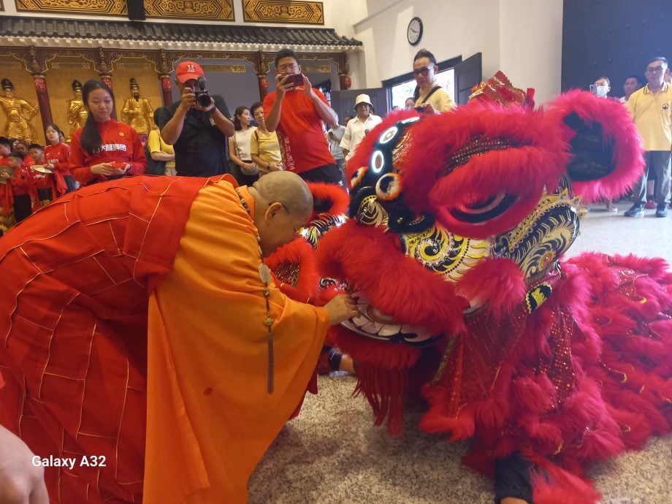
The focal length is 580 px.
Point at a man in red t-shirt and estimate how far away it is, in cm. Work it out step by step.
Pixel: (300, 122)
Edges: (280, 50), (319, 180)
Size in the image = sqrt((319 - 280)^2 + (180 - 50)^2) = 136 px
Actual size: about 77.6 cm
Distance = focal length * actual size / size in the image = 580 * 77.6 / 136 = 330.9 cm
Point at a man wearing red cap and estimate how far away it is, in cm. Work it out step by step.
Pixel: (196, 126)
Edges: (186, 61), (204, 175)
Size in the image = sqrt((204 - 186)^2 + (175 - 61)^2) = 115 px
Actual size: about 62.7 cm
Distance = focal length * actual size / size in the image = 580 * 62.7 / 115 = 316.2 cm
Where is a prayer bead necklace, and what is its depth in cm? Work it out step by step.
Pixel: (266, 296)
Edges: (236, 188), (272, 392)
Size in the image = sqrt((272 - 236)^2 + (392 - 188)^2) = 207 px
Actual size: about 58.6 cm
Distance = focal length * actual size / size in the image = 580 * 58.6 / 207 = 164.2 cm
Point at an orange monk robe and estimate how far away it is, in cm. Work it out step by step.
Pixel: (220, 359)
Edges: (204, 502), (239, 188)
Size in the image = sqrt((239 - 204)^2 + (502 - 188)^2) = 316 px
Actual size: about 87.9 cm
Distance = focal length * actual size / size in the image = 580 * 87.9 / 316 = 161.3 cm
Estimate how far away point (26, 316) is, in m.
1.57
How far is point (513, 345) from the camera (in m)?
1.75
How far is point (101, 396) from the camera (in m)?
1.62
